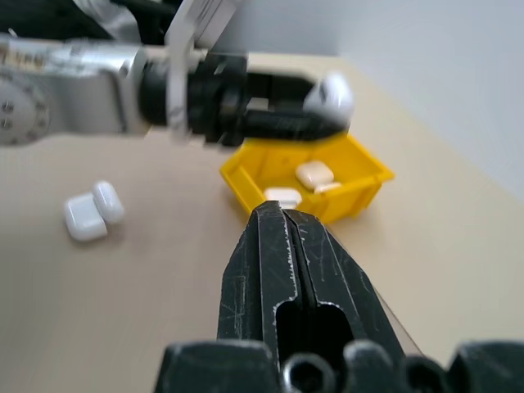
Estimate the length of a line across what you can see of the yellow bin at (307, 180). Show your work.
Physical span ≈ 19.9 cm
Edges: (229, 185), (393, 175)
Span in pixels = √((393 − 229)² + (185 − 175)²) = 164 px
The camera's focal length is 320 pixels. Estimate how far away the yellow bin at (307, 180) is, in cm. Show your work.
Distance from the camera = focal length × physical span / span in pixels = 320 × 19.9 / 164 = 38.8 cm
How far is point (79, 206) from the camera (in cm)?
32.5
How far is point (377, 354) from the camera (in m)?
0.050
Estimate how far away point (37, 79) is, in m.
0.205
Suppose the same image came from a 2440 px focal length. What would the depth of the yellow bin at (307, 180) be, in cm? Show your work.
Distance from the camera = focal length × physical span / span in pixels = 2440 × 19.9 / 164 = 296.1 cm
